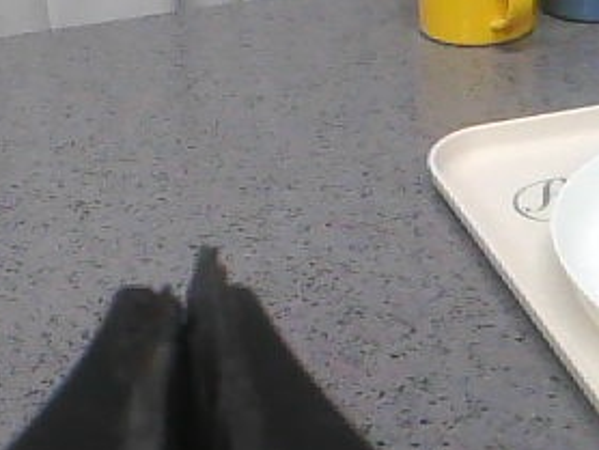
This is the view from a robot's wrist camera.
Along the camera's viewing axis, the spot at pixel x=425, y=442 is 35.5 cm out.
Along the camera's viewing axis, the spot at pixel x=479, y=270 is 43.7 cm out.
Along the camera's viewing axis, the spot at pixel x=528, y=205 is 47.2 cm out.
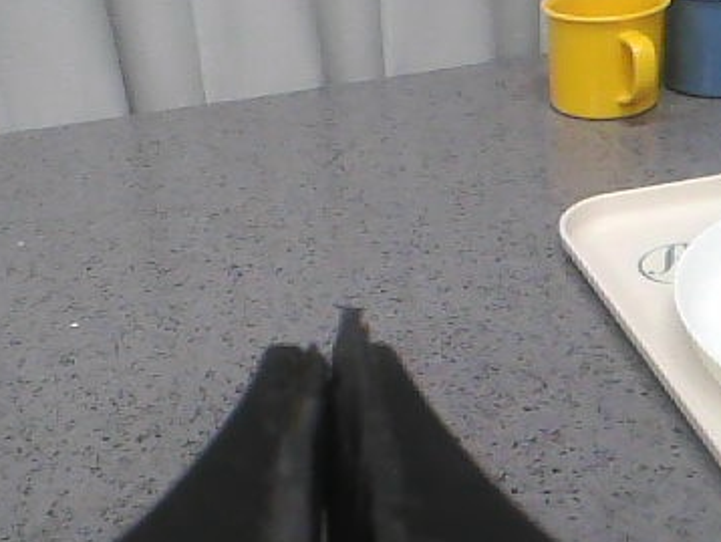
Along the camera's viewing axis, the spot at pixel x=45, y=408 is 42.1 cm out.
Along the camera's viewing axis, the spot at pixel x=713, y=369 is 37.4 cm out.
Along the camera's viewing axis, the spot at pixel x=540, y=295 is 45.8 cm out.
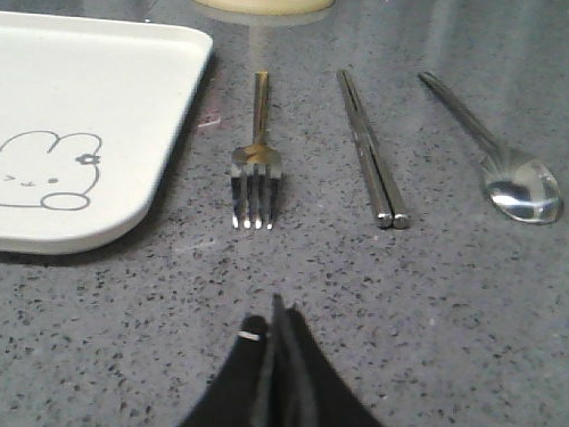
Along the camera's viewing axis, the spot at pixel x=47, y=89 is 33.7 cm out.
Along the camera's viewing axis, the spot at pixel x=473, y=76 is 41.2 cm out.
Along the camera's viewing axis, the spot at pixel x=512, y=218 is 26.1 cm out.
